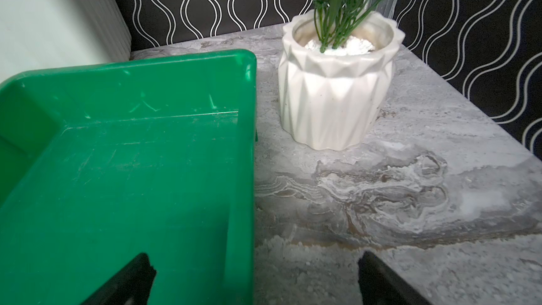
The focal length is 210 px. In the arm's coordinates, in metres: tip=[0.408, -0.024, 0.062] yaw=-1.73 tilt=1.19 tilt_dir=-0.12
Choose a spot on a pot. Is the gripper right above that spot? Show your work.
Pot: pixel (331, 88)
Spot straight below the gripper: (259, 266)
Error right in the picture ≈ 0.053 m
Error up in the picture ≈ 0.101 m
Picture right, in the arm's axes = (cos(yaw), sin(yaw)) = (cos(-1.73), sin(-1.73)) = (-0.159, -0.987)
Picture up, in the arm's axes = (-sin(yaw), cos(yaw)) = (0.987, -0.159)
Move = error right × picture right + error up × picture up = 0.053 × (-0.159, -0.987) + 0.101 × (0.987, -0.159) = (0.091, -0.068) m
New position = tip + move = (0.408, -0.024) + (0.091, -0.068) = (0.499, -0.092) m
Distance to move = √(0.091² + (-0.068)²) = 0.114 m
Lined up (within 0.02 m)? 0.114 ≥ 0.02, so no
